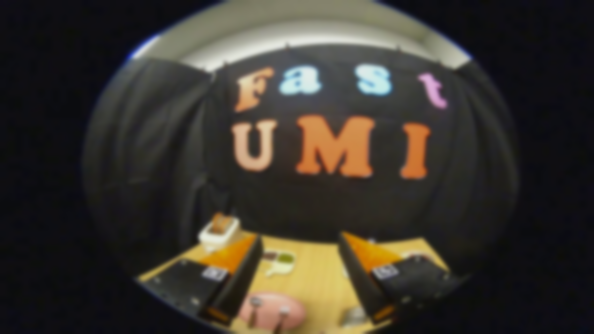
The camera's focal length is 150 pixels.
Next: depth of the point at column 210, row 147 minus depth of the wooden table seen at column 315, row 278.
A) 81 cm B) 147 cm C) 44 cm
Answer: C
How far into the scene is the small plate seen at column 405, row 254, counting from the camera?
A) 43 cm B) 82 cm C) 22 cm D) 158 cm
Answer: A
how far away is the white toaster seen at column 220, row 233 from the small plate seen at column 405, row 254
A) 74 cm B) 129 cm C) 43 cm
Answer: A
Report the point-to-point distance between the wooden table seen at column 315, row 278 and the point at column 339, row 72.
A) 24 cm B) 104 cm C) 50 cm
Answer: B
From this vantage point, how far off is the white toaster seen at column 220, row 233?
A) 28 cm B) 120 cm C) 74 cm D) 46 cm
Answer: D
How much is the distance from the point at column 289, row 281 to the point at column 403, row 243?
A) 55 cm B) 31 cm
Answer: A
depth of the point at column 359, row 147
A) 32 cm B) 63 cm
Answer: B
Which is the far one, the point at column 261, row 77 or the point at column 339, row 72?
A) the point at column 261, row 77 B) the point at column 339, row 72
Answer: A
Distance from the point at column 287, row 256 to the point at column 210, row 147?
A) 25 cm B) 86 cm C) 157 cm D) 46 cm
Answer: B
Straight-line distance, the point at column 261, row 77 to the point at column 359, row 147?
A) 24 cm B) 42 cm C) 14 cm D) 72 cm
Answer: D
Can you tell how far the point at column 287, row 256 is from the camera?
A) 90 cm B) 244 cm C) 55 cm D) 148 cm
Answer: C
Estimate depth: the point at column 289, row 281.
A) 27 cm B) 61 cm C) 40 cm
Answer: C
